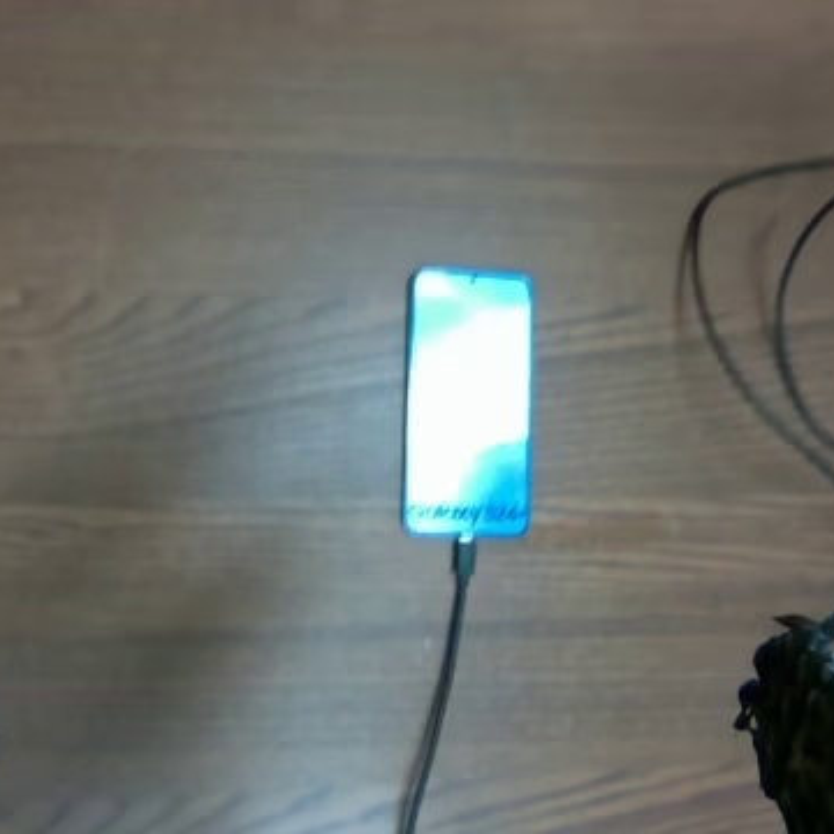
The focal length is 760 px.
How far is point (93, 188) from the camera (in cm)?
44.1
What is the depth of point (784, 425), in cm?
48.3
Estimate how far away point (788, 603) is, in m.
0.47
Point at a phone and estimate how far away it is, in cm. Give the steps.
Location: (469, 397)
Endpoints: (465, 538), (471, 269)
Apparent size = √((471 − 465)² + (538 − 269)²) = 269 px
Real size ≈ 16.1 cm
Distance from the camera = focal length × real size / apparent size = 760 × 16.1 / 269 = 45.5 cm
